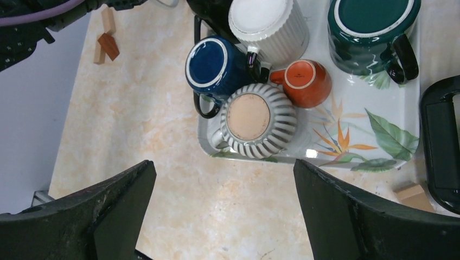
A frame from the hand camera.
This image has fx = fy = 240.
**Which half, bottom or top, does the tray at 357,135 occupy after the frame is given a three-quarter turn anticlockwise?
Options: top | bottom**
bottom

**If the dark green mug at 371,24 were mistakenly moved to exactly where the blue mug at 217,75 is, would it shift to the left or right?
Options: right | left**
left

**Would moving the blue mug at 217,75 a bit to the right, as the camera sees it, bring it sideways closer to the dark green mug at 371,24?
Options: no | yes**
yes

